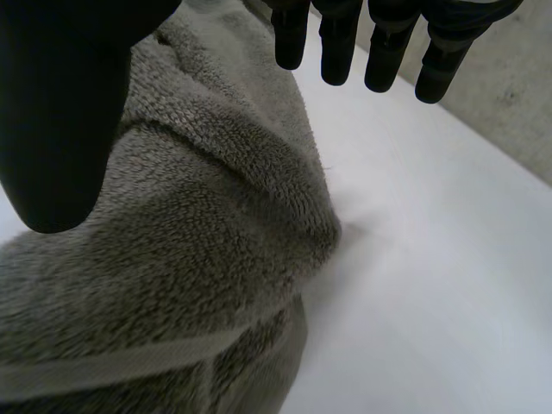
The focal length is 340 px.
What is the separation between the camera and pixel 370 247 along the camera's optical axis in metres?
0.24

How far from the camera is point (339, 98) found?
41.9 cm

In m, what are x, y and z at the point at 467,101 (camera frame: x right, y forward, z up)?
(0.351, 0.610, 0.186)

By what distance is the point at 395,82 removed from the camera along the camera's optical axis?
60.8 cm

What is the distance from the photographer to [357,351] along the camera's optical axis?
173mm

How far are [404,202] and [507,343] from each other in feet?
0.42

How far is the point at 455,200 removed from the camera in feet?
1.14

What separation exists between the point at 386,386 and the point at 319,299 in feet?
0.17

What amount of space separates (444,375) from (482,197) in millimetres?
269

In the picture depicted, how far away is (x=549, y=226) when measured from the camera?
1.361 ft

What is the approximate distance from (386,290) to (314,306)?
0.191 ft

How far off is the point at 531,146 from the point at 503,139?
43mm

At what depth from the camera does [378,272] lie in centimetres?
22.2

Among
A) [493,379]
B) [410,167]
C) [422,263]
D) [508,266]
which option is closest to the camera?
[493,379]

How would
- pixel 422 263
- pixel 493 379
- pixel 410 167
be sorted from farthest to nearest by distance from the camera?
pixel 410 167 → pixel 422 263 → pixel 493 379

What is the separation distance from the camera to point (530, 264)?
31.7 centimetres

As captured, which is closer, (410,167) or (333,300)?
(333,300)

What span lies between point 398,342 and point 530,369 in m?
0.10

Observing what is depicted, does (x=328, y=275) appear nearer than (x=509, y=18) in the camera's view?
Yes

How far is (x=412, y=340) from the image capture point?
193 mm

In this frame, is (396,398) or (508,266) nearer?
(396,398)

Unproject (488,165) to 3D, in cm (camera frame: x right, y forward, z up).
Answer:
(31.5, 49.3, 5.7)

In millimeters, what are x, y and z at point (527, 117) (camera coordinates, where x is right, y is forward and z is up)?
(423, 559, 144)
